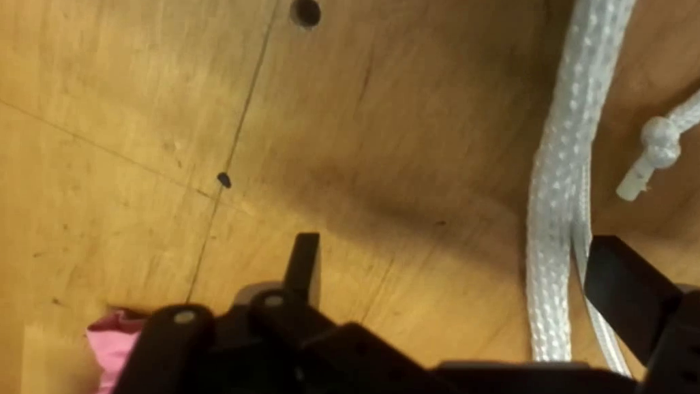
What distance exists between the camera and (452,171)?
0.552ft

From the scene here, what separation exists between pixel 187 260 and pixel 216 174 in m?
0.048

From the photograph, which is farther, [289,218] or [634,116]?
[289,218]

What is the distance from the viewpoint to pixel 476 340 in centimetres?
20.3

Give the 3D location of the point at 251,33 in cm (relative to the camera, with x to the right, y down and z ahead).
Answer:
(-3.1, -5.2, 15.9)

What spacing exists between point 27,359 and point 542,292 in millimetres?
268

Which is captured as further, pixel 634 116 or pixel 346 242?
pixel 346 242

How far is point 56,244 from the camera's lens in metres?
0.227

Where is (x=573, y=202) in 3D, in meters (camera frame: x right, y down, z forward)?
(0.072, 0.002, 0.159)

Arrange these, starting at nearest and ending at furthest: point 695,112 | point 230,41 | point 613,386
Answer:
1. point 613,386
2. point 695,112
3. point 230,41

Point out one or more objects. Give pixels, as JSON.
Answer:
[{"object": "thick white braided rope", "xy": [551, 207]}]

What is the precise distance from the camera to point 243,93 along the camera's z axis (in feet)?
0.559

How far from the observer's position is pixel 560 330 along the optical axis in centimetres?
18.3

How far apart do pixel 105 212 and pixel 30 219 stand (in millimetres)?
40

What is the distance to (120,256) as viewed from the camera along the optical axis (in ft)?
0.729

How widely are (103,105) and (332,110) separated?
3.40 inches

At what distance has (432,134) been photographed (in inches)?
6.43

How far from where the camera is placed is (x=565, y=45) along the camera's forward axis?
0.455 ft
